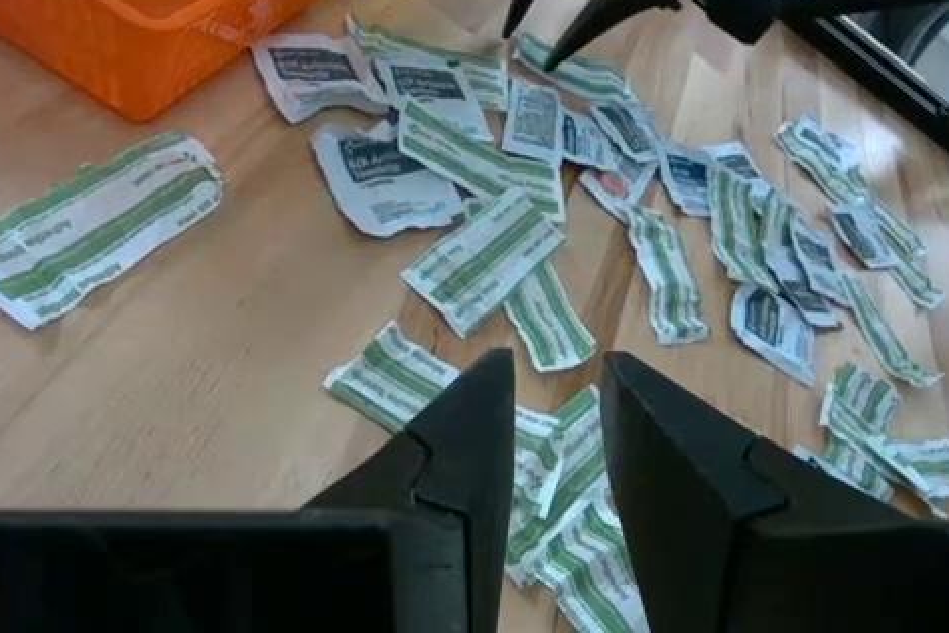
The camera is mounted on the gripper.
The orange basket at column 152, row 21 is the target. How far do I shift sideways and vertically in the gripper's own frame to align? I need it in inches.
left by 4.4 inches, up by 2.4 inches

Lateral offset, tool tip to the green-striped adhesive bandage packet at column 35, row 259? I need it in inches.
left by 5.8 inches

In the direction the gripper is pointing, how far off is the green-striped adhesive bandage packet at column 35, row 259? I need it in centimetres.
8.5 centimetres

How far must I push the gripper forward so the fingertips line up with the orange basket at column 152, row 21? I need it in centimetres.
10.4 centimetres

